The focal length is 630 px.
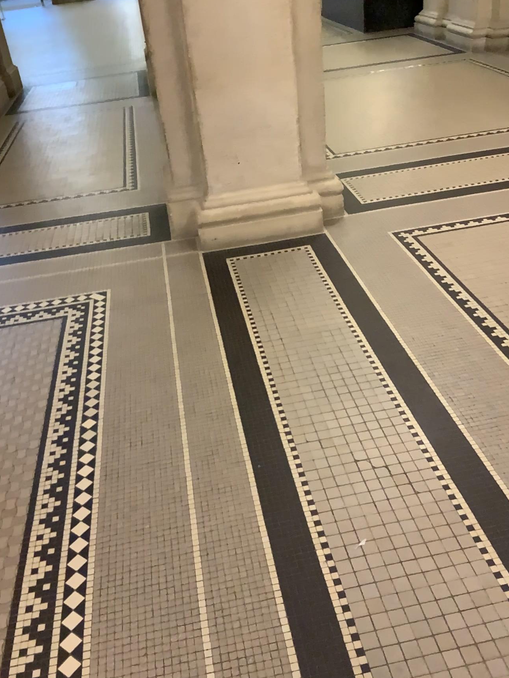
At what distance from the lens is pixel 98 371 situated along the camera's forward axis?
264cm

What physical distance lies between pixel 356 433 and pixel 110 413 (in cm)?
93

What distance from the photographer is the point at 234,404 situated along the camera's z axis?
7.77 feet

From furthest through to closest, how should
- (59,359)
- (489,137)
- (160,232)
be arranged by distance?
1. (489,137)
2. (160,232)
3. (59,359)

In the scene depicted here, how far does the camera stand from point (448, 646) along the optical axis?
1.51 metres

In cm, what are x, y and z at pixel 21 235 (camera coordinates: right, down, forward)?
(-148, -66, 401)

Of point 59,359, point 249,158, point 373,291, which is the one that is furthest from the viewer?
point 249,158

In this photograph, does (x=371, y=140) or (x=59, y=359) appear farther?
(x=371, y=140)

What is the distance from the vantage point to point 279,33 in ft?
10.1

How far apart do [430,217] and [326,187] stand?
24.4 inches

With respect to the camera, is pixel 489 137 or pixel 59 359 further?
pixel 489 137

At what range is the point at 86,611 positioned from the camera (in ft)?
5.58

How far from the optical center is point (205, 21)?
3033 mm

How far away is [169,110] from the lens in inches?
136

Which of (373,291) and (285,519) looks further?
(373,291)

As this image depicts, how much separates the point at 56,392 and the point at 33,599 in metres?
0.97

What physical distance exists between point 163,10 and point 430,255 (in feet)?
6.02

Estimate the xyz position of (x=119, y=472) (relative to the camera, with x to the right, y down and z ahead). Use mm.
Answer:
(-455, 449, 2135)

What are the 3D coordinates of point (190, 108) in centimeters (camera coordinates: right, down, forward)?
(-34, -123, 336)

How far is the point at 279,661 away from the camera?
1516mm

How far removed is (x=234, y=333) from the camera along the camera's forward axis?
9.14 ft

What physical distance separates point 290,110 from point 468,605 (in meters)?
2.58

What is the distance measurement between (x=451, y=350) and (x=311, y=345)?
558 millimetres
